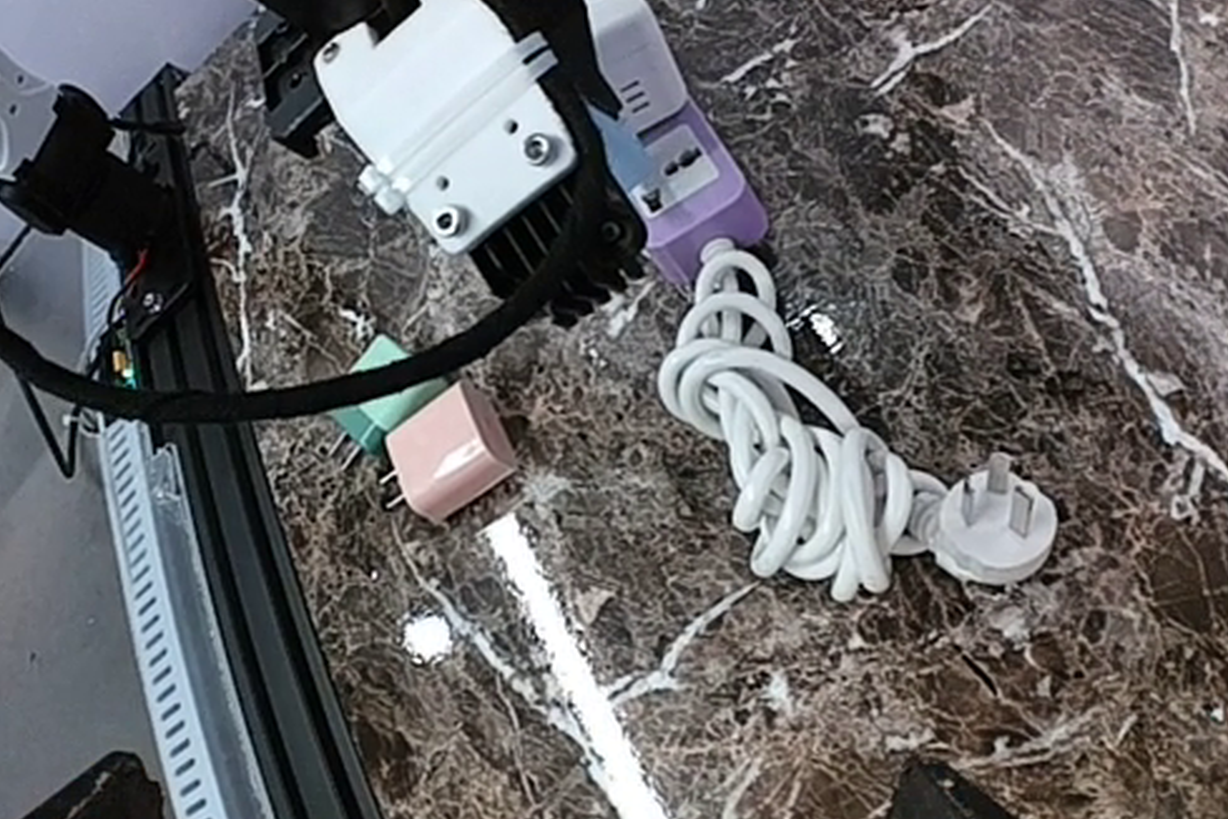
- First claim: the white plug at (995, 518) is not nearer the camera than the pink plug at (450, 453). Second claim: the pink plug at (450, 453) is not nearer the camera than the white plug at (995, 518). Which is accurate, the first claim or the second claim? Return JSON.
- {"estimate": "the second claim"}
- Going by the picture, should the white plug at (995, 518) be shifted left or right to make it less off-centre? Return JSON.
- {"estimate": "left"}
- Suppose the white plug at (995, 518) gets nudged to the right in the picture; would it end up more centred? Return JSON.
- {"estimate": "no"}
- Were the two exactly the same model, which would appear bigger in this gripper's view, the white plug at (995, 518) or the pink plug at (450, 453)? Return JSON.
- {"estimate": "the white plug"}
